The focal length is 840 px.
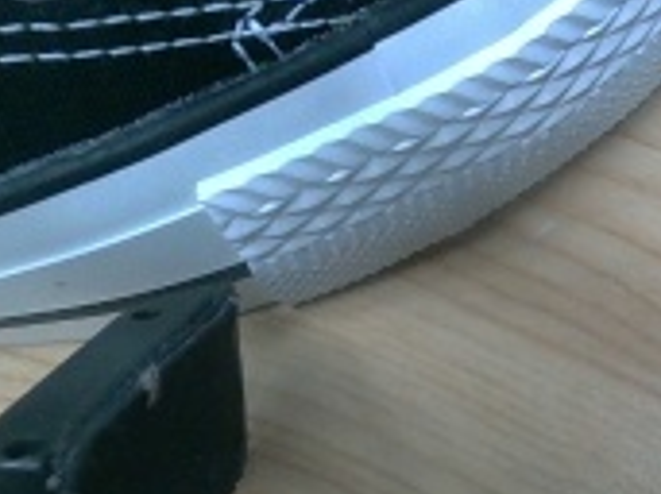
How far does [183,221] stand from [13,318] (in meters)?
0.029

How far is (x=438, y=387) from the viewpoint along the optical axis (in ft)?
0.347

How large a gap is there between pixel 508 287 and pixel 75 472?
0.214ft

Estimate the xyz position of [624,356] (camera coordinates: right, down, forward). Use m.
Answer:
(0.038, 0.014, 0.103)

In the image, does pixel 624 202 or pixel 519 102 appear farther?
pixel 624 202

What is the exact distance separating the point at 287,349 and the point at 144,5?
0.047m

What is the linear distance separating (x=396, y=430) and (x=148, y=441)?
4.0 centimetres

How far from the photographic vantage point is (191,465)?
0.261 feet

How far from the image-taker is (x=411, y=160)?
90 mm

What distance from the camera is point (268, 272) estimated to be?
0.091 m

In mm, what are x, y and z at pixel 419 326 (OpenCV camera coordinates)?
(12, 11, 111)

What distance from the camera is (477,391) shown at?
10.5 cm

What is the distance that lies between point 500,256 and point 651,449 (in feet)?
0.108

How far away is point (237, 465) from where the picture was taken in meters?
0.102

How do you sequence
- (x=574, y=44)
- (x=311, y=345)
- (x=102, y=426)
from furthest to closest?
1. (x=311, y=345)
2. (x=574, y=44)
3. (x=102, y=426)

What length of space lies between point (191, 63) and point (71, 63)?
11 mm

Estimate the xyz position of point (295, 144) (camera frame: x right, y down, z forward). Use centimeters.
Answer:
(-0.3, -1.0, 8.8)

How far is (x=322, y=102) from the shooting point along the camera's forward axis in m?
0.086

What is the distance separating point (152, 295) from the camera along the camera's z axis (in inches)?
3.77

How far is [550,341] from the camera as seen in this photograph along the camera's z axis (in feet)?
0.348

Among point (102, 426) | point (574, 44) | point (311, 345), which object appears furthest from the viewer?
point (311, 345)

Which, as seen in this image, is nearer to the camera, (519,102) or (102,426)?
(102,426)
